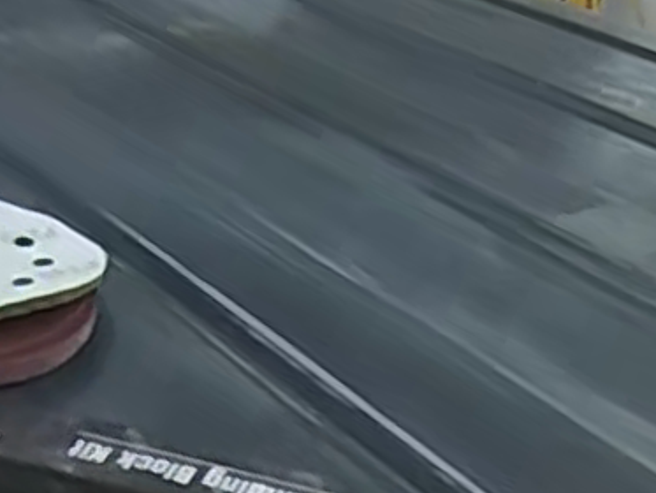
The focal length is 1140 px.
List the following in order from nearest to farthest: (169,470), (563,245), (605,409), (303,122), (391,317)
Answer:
1. (169,470)
2. (605,409)
3. (391,317)
4. (563,245)
5. (303,122)

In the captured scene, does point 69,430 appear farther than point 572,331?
No

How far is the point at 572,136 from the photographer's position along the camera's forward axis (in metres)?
0.814

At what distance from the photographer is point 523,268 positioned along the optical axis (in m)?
0.628

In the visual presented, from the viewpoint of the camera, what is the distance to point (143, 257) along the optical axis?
1.788 ft

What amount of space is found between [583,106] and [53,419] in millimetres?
565

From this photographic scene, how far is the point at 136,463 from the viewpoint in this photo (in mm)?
401

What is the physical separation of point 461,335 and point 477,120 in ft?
1.056

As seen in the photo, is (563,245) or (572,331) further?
(563,245)

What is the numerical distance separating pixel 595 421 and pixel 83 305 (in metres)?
0.223

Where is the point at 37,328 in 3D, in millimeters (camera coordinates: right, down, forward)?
(-124, 35, 482)

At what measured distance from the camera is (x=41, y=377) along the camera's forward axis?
1.517ft

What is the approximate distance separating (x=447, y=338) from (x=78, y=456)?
0.679 feet

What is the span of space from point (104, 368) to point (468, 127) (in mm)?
420

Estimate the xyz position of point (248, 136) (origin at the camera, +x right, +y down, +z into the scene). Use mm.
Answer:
(-53, -73, 760)

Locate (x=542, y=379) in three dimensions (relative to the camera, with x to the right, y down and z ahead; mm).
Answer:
(94, 58, 523)

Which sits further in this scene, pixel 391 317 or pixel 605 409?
pixel 391 317

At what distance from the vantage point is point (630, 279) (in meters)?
0.629

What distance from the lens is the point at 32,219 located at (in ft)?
1.817

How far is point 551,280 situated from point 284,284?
0.148 m

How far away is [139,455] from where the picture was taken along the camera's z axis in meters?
0.403

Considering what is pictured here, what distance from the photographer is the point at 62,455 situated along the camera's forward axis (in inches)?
15.61

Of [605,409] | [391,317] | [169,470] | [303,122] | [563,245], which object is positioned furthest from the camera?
[303,122]
